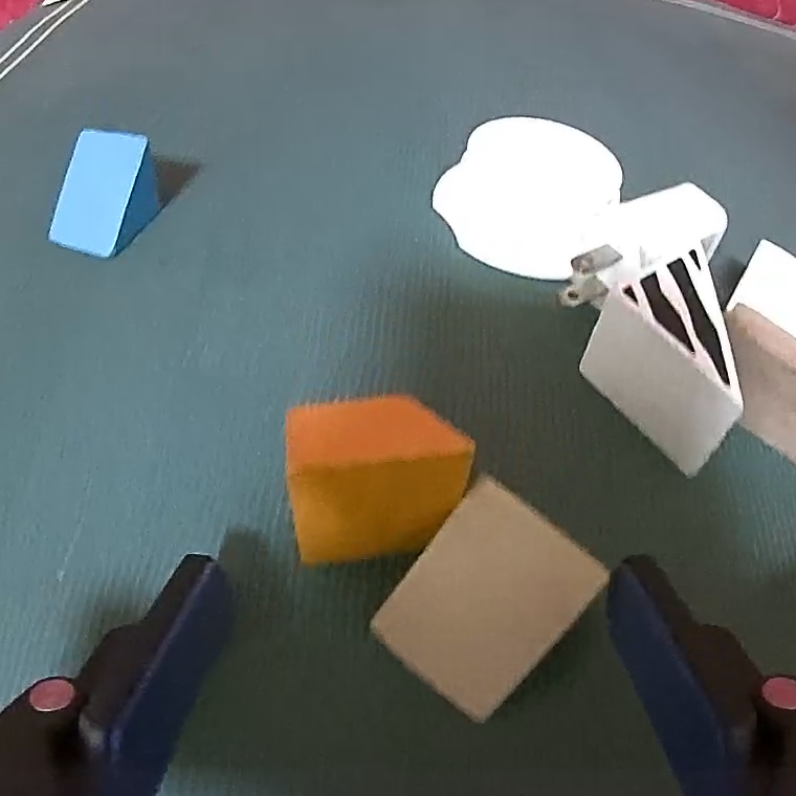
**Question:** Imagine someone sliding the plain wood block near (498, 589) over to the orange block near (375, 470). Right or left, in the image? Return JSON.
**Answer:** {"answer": "left"}

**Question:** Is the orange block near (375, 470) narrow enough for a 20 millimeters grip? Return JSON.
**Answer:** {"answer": false}

